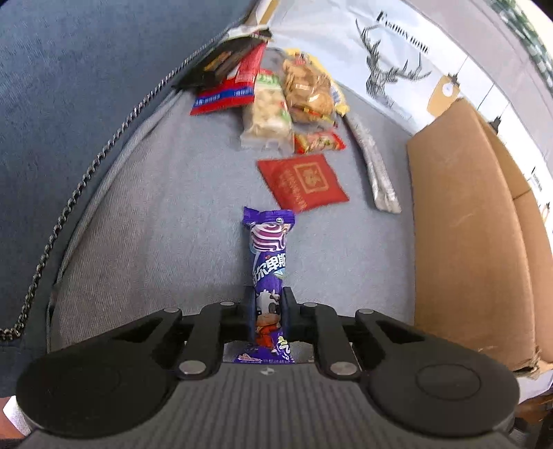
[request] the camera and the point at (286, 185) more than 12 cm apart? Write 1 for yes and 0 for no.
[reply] 1
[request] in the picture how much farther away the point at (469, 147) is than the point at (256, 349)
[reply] 10.1 cm
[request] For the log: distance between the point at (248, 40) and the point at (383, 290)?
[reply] 29.9 cm
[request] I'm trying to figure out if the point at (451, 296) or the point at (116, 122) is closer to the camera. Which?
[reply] the point at (116, 122)
